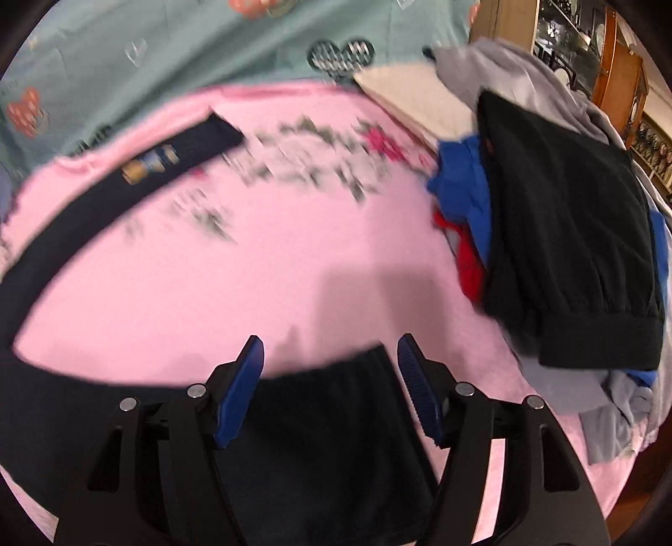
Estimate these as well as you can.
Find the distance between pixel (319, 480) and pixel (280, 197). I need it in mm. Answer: I get 244 millimeters.
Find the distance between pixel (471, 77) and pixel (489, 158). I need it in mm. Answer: I get 180 millimeters.
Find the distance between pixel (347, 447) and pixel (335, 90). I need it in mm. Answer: I get 531 millimeters.
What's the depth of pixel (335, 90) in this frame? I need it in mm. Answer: 406 millimeters.
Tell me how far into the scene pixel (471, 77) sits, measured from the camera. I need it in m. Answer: The camera is 0.244 meters from pixel (471, 77).
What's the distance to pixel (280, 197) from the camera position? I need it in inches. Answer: Maybe 9.9 inches.
